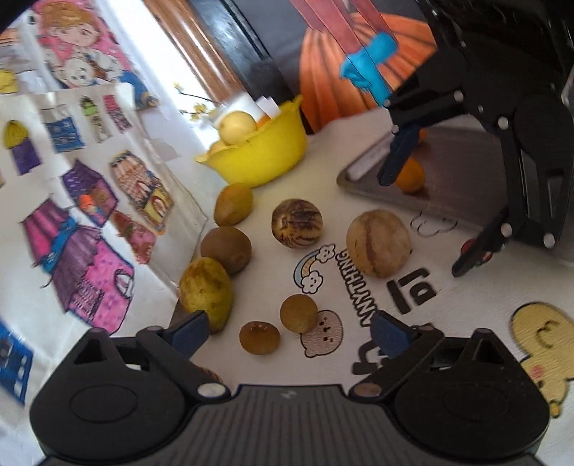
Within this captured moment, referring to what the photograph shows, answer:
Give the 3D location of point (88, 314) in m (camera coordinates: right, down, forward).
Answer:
(-0.146, 0.049, 0.148)

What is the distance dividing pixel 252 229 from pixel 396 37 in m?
0.839

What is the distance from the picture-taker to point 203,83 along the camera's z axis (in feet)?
1.540

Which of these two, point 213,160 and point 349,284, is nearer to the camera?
point 349,284

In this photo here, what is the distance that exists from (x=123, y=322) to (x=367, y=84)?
0.883 metres

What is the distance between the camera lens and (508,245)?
0.468 feet

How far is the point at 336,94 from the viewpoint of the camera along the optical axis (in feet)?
2.368

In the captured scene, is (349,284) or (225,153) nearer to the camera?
(349,284)

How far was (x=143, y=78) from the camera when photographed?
0.371 m

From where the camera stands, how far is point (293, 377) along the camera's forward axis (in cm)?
16.3

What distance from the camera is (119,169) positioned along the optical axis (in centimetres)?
24.4

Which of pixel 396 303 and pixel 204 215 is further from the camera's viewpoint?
pixel 204 215

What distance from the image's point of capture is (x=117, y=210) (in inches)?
8.64

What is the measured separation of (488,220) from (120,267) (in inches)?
12.10

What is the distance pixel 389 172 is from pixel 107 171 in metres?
0.273

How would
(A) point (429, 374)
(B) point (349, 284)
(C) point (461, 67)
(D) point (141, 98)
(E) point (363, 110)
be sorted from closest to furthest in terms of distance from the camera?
(A) point (429, 374) → (C) point (461, 67) → (B) point (349, 284) → (D) point (141, 98) → (E) point (363, 110)

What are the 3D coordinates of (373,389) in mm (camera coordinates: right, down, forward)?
(21, 35, 57)

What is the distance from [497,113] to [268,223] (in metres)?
0.286

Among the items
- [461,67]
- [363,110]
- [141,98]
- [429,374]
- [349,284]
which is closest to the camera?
[429,374]

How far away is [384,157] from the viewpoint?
0.321 metres

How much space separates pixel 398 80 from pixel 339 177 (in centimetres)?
69.4

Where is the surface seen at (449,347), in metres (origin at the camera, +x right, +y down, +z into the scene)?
(0.054, 0.034, 0.073)

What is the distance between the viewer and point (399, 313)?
0.160m
